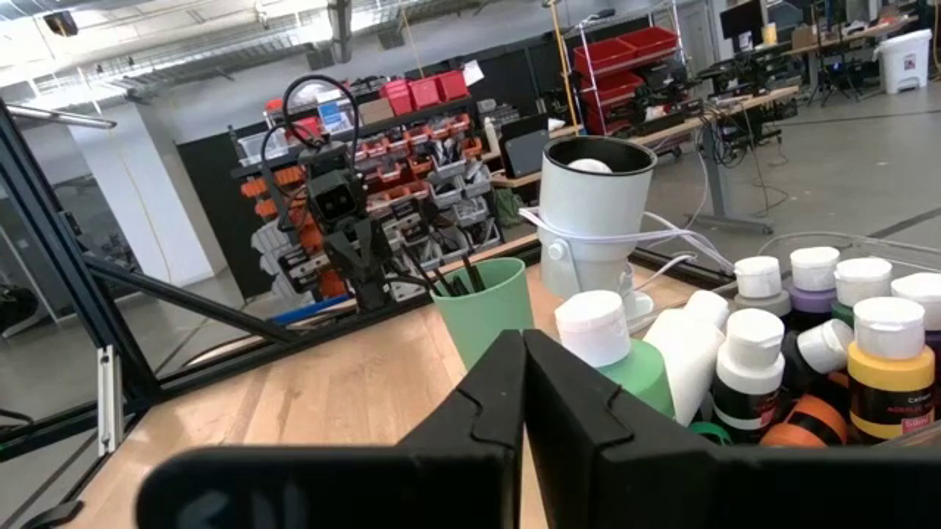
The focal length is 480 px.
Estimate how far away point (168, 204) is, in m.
4.487
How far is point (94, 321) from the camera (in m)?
0.651
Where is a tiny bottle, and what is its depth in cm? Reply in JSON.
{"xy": [750, 366], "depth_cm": 26.7}
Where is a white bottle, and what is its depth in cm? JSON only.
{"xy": [684, 332], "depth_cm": 30.2}
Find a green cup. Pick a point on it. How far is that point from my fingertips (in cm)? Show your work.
Where the fingertips would meet: pixel (519, 348), depth ≈ 10.9 cm
Green cup: pixel (491, 310), depth ≈ 38.9 cm
Forward = object depth - fingertip depth = 38.9 - 10.9 = 28.0 cm
Right of the fingertips ≈ 0.5 cm
Down from the fingertips ≈ 1.7 cm
Straight-line distance = sqrt(forward^2 + right^2 + down^2) = sqrt(28.0^2 + 0.5^2 + 1.7^2) = 28.1 cm
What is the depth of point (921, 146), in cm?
331.9
